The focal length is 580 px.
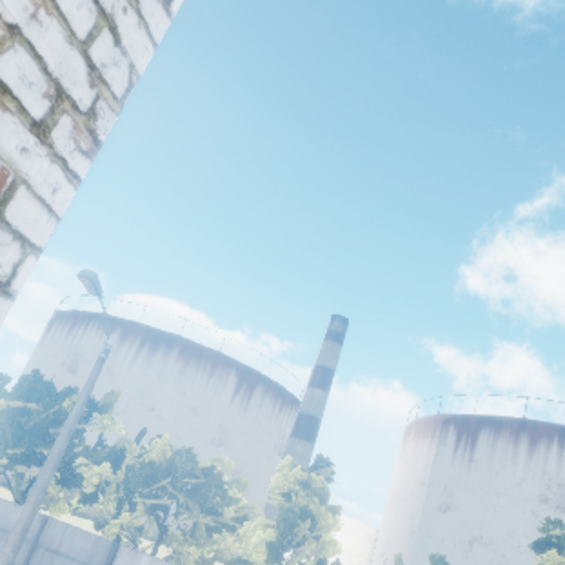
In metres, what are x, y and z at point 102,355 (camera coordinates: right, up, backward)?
(-5.30, -2.19, -17.31)

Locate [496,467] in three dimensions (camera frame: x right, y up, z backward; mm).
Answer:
(29055, -25126, -77204)

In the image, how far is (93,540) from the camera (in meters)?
19.5

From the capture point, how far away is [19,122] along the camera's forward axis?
2.74m

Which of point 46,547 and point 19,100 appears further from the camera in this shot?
point 46,547

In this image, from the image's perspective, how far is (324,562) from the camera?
20.4 metres

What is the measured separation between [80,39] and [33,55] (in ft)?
1.12

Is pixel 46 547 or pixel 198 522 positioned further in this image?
pixel 198 522

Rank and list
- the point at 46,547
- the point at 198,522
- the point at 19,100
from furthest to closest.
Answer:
the point at 198,522 > the point at 46,547 > the point at 19,100

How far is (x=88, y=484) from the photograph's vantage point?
2300 centimetres

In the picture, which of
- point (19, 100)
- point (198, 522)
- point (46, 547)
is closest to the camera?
point (19, 100)

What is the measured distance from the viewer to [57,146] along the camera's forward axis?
2.99 m

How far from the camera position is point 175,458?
23147 millimetres

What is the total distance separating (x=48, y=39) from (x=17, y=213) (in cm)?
84

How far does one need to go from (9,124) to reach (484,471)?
85.1 m

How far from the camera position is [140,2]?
339 centimetres

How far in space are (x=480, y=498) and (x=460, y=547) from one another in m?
6.85

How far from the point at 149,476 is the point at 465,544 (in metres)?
64.5

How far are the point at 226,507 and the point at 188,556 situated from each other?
2.32 meters

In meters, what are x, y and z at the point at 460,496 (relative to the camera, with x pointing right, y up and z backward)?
(24.56, -29.53, -78.51)

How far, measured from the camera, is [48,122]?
2906 mm

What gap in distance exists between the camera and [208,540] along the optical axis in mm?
23935
